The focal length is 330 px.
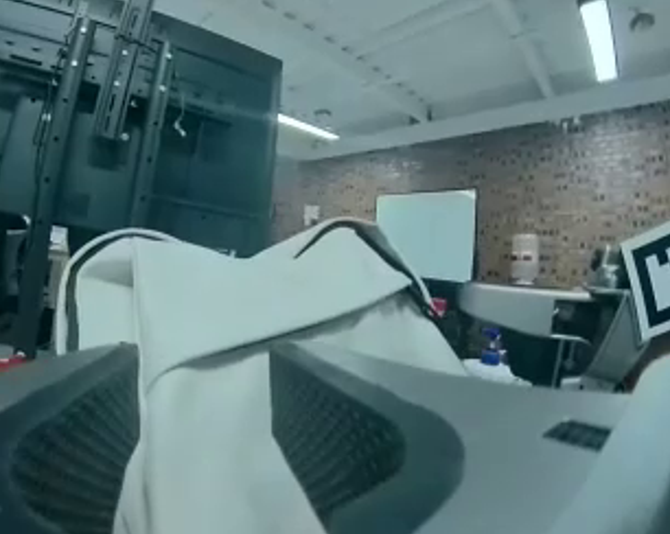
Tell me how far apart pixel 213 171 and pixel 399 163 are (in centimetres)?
411.2

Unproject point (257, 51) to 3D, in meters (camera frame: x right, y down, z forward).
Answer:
(-0.224, -0.742, 0.972)

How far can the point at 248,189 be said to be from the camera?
0.98 m

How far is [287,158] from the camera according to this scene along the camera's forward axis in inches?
235.92

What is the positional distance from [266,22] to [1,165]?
255.3cm

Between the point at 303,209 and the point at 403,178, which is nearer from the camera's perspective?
the point at 403,178

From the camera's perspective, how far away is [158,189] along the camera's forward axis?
76.4 centimetres

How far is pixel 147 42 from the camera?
60.3 centimetres

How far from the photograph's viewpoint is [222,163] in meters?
0.90

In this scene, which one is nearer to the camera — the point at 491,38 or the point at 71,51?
the point at 71,51

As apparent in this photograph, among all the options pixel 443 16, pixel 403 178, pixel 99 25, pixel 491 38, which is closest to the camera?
pixel 99 25

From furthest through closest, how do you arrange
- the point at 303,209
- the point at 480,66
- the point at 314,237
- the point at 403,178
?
1. the point at 303,209
2. the point at 403,178
3. the point at 480,66
4. the point at 314,237

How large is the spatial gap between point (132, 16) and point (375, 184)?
4477mm

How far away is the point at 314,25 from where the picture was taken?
2.50 m

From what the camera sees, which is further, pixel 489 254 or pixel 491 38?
pixel 489 254

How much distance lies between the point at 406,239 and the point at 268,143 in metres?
3.02

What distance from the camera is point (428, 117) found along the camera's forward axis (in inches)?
172.17

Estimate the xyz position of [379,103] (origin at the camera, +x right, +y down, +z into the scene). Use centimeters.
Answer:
(70.5, -209.7, 422.7)

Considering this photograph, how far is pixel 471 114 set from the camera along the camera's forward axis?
3.98 m

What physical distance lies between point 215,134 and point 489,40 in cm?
305.5

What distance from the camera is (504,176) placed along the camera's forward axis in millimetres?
3799

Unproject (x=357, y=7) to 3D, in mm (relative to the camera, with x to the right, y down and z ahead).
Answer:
(350, -2036, 2267)

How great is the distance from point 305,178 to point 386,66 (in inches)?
108.79
